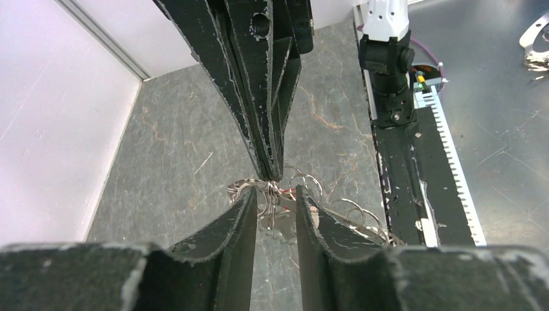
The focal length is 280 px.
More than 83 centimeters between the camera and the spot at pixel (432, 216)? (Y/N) N.
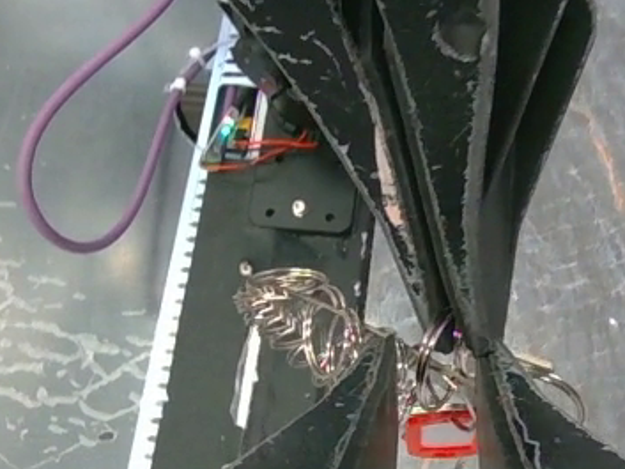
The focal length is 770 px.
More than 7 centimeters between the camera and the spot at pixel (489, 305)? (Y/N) Y.
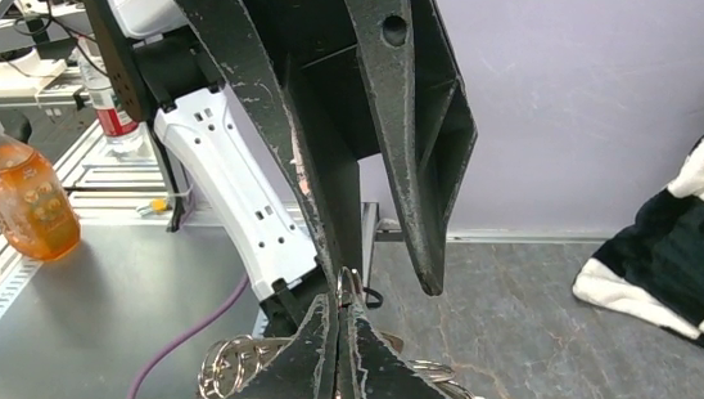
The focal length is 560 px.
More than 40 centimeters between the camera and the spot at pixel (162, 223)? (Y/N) Y.
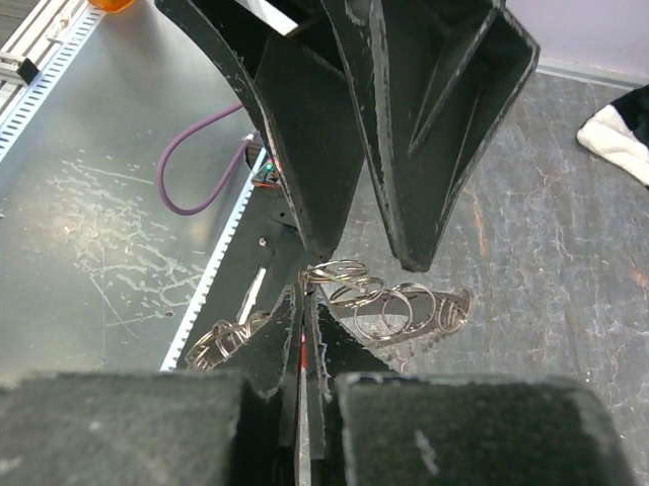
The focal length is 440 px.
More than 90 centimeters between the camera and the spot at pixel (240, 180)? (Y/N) N.
